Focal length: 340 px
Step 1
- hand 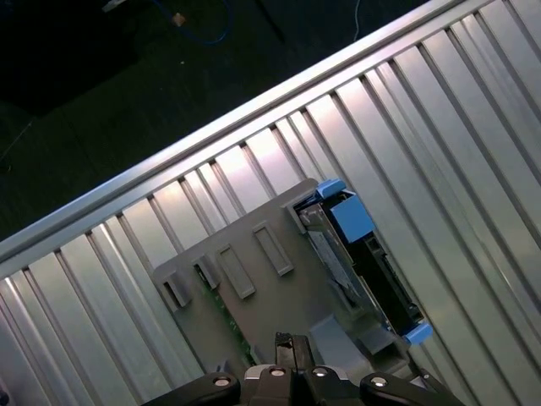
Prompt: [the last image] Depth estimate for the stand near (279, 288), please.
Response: Its depth is about 36.0 cm.

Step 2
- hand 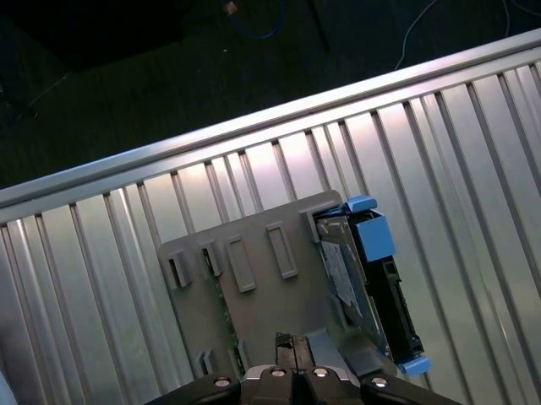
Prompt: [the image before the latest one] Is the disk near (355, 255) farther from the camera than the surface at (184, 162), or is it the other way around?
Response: the surface at (184, 162)

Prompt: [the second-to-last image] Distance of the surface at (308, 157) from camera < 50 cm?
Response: Yes.

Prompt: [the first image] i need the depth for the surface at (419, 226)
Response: Maybe 37.6 cm.

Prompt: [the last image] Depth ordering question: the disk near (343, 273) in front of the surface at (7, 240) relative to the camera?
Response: Yes.

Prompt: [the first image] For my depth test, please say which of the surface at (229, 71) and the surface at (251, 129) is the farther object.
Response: Looks like the surface at (229, 71).

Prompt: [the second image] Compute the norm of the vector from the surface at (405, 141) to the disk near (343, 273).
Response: 19.0 cm or so.

